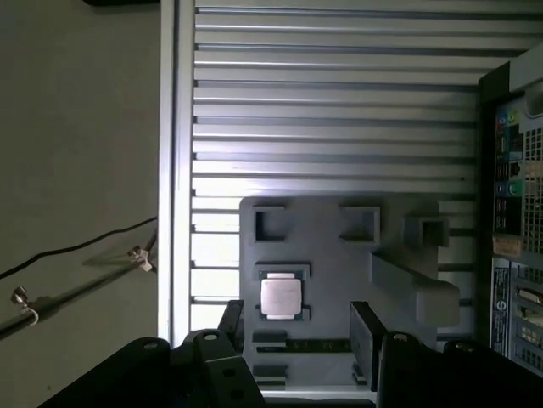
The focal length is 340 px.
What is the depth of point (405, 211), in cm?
36.7
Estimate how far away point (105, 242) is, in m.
1.20
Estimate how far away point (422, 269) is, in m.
0.37
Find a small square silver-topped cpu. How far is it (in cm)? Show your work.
Location: (280, 293)
Edge pixels: (260, 299), (301, 299)
Apparent size = 301 - 260 = 41 px
True size ≈ 4.3 cm
Distance from the camera = focal length * true size / apparent size = 340 * 4.3 / 41 = 35.7 cm
